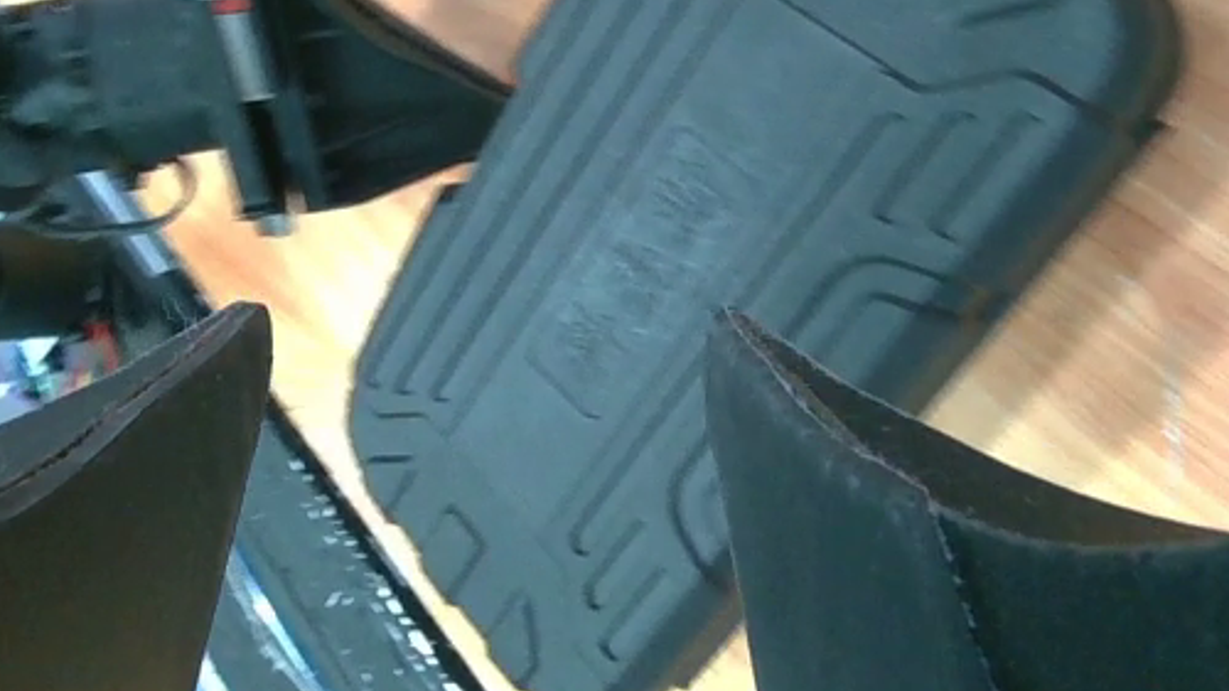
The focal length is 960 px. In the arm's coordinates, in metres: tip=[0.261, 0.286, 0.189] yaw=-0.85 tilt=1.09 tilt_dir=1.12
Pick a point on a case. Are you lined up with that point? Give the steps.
Case: at (839, 77)
Where the gripper would land, going straight down: (839, 312)
Offset right in the image ≈ 0.023 m
Offset up in the image ≈ 0.057 m
Image right, in the arm's axes = (cos(yaw), sin(yaw)) = (cos(-0.85), sin(-0.85)) = (0.660, -0.751)
Image up, in the arm's axes = (-sin(yaw), cos(yaw)) = (0.751, 0.660)
Move = offset right · image right + offset up · image up = 0.023 · (0.660, -0.751) + 0.057 · (0.751, 0.660) = (0.058, 0.020) m
New position = tip + move = (0.261, 0.286) + (0.058, 0.020) = (0.319, 0.306) m
Distance to move = √(0.058² + 0.020²) = 0.061 m
Lined up (within 0.02 m)? 0.061 ≥ 0.02, so no
